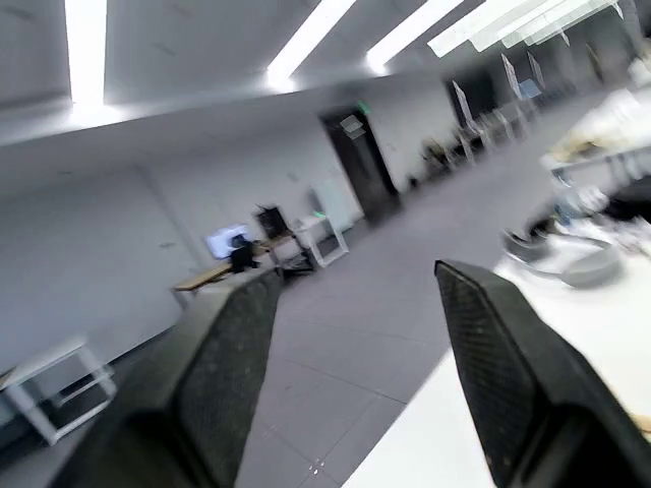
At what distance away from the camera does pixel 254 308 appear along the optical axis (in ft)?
0.261

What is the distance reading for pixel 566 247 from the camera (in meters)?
0.767

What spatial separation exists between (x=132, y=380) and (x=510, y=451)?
7.4cm

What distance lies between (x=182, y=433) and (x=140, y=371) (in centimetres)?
1.4

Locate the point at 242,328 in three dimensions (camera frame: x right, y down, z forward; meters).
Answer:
(-0.022, 0.016, 0.072)

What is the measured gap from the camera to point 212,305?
0.067 metres

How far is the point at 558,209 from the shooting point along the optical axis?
90.0 cm

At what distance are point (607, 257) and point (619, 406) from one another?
0.854 metres

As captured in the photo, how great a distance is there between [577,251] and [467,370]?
2.816 feet

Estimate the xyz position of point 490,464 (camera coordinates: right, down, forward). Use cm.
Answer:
(3.5, 4.7, 7.1)

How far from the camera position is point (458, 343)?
3.28 inches

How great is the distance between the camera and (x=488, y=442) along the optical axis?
0.071 m

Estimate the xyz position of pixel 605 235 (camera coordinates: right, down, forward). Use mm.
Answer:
(669, -62, 769)

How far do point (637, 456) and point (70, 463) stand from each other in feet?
0.278

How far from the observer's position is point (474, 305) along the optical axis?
73mm

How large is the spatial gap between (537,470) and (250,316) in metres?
0.067

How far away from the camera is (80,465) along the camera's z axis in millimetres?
45

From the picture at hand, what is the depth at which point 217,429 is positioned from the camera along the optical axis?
0.201 feet
